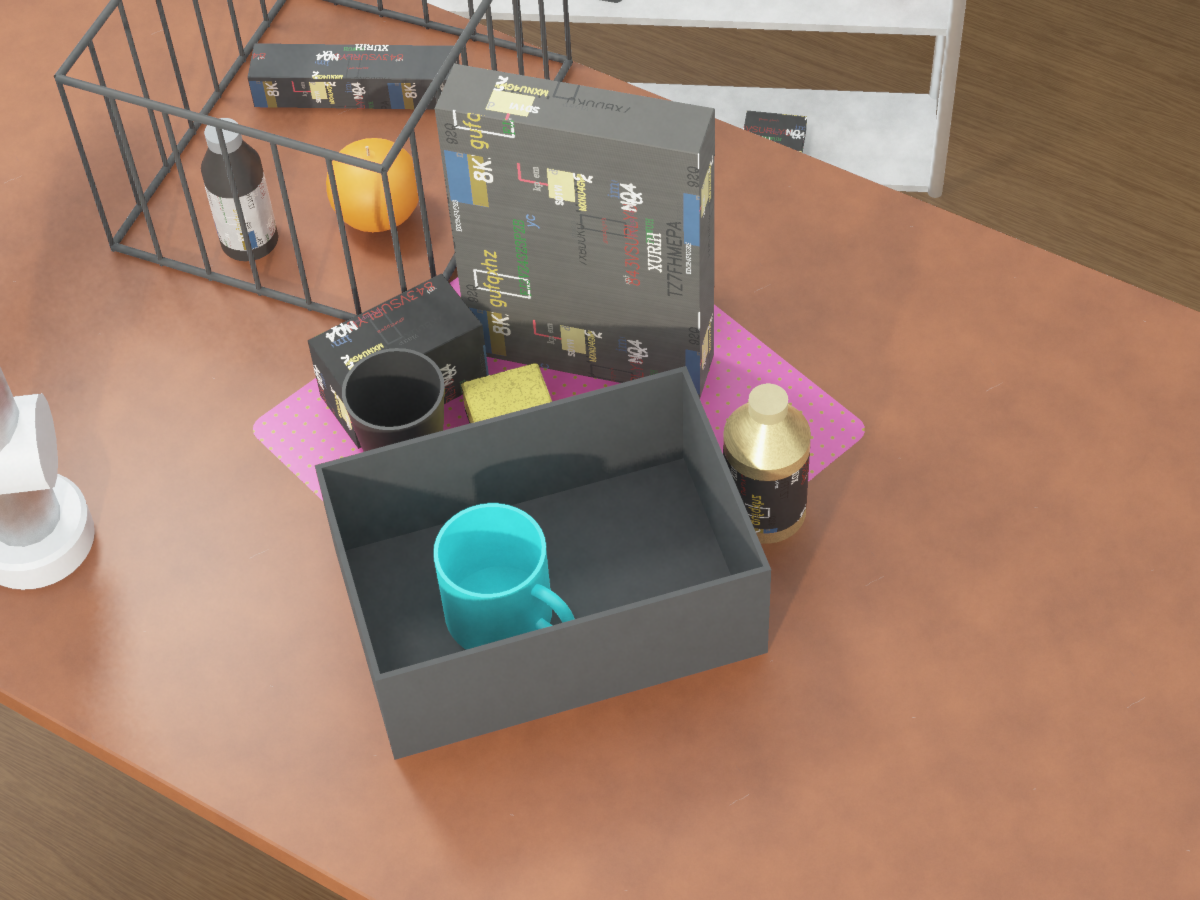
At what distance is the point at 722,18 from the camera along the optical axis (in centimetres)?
303.2

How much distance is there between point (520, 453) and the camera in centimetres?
177.9

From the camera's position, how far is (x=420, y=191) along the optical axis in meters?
1.854

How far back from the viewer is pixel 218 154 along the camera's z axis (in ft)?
6.261

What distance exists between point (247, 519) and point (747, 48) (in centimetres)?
182.5

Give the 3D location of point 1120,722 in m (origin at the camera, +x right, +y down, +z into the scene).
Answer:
(0.394, 0.206, 1.697)

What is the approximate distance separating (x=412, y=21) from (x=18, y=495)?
2.214ft

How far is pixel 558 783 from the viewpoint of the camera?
1.686 meters

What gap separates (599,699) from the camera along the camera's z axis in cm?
172.3

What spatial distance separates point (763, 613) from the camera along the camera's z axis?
1694mm

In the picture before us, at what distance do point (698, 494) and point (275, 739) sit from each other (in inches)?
15.52

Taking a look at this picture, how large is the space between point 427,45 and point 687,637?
69.7 cm

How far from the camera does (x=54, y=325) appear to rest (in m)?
1.966

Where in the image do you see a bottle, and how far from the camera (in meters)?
(769, 461), 1.718 meters

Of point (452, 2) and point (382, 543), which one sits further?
point (452, 2)

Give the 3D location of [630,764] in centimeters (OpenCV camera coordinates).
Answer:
(2.3, 23.8, 169.3)

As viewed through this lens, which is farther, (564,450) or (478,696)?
(564,450)

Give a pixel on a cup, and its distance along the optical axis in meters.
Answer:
(394, 397), 1.827 meters
